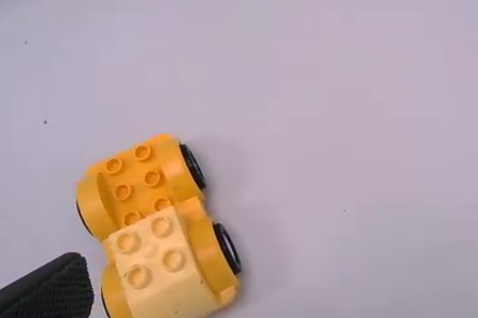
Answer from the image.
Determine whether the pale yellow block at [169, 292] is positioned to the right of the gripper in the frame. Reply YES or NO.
NO

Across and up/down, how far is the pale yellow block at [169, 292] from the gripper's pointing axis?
Left by 5.1 centimetres; down by 6.8 centimetres

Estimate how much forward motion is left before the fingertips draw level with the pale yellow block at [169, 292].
Around 5.6 centimetres

